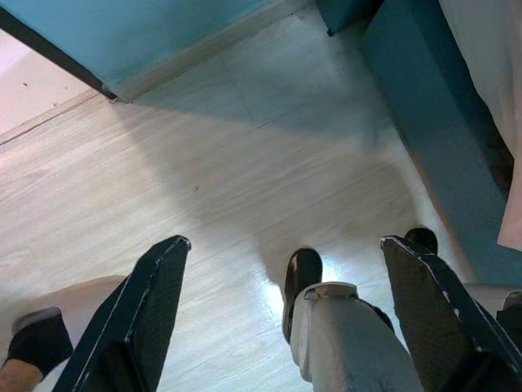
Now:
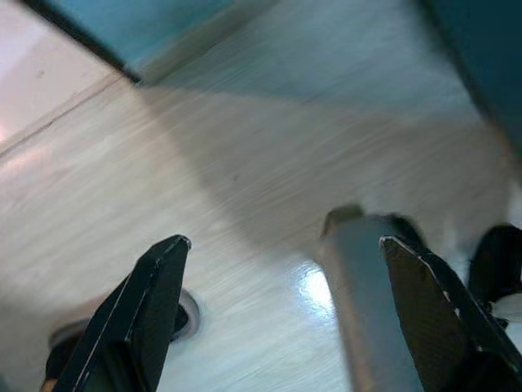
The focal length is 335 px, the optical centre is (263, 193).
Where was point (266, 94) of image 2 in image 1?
[227, 117]
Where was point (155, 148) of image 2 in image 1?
[126, 157]
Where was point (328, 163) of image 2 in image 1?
[277, 180]
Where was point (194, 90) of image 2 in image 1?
[164, 109]
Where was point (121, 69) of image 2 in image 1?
[98, 88]
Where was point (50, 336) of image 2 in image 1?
[13, 324]
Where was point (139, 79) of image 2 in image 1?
[115, 97]
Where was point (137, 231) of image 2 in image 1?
[105, 231]
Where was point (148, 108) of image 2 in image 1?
[123, 122]
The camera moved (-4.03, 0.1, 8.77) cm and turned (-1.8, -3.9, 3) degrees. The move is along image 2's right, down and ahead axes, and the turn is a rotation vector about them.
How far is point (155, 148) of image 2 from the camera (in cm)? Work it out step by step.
Match in image 1: (126, 157)
Lens distortion: small
With the camera's turn undone = (126, 157) rotated by (1.8, 3.9, -3) degrees = (150, 154)
Parallax in y = 154 - 148 = 6 px, too small to triangulate
Depth by eye ≈ 58.9 cm
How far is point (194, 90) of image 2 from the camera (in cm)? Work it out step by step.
Match in image 1: (164, 109)
Lens distortion: small
With the camera's turn undone = (164, 109) rotated by (1.8, 3.9, -3) degrees = (183, 104)
Parallax in y = 104 - 90 = 14 px
Pixels from centre = 104 - 193 = -89 px
Depth = (focal length * move down - pixels from centre * move ahead) / parallax = (335 * 0.1 - (-89) * 8.77) / 14 = (33.5 - (-780.53)) / 14 = 814.03 / 14 = 58.1 cm
